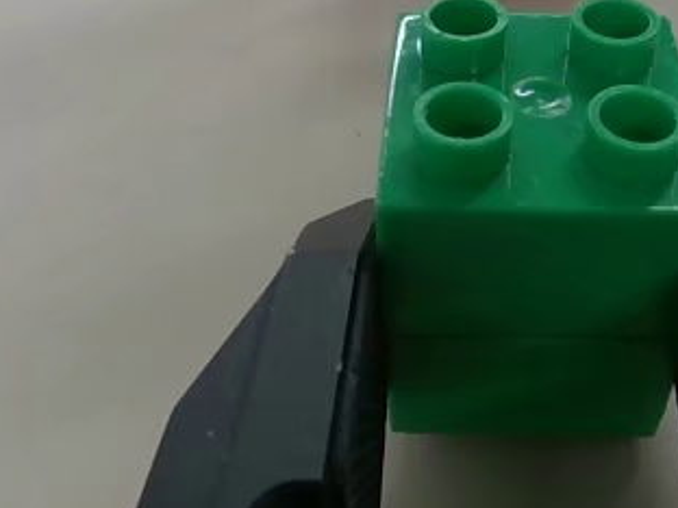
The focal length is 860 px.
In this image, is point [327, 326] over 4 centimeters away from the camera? yes
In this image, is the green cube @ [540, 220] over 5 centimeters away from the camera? yes
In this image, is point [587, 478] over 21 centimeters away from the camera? no
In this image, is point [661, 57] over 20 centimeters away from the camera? no
